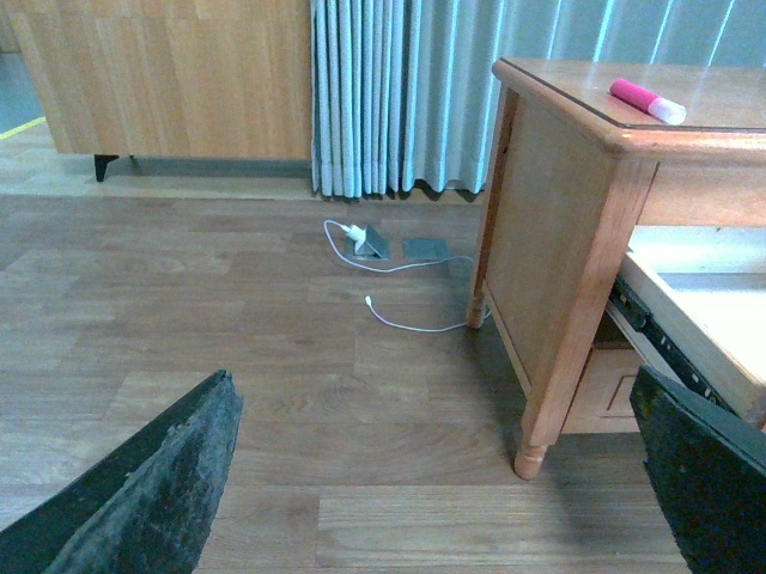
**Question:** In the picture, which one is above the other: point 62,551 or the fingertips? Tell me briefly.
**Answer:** In the picture, the fingertips are above point 62,551.

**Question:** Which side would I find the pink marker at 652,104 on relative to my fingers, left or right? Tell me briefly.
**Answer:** With the gripper as reference, the pink marker at 652,104 sits to the right.

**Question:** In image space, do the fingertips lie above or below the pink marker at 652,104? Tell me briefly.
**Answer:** The fingertips appear below the pink marker at 652,104 in the frame.

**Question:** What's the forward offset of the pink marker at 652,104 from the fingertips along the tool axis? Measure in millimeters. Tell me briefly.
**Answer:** To be level with the pink marker at 652,104, the gripper must still advance 365 mm.

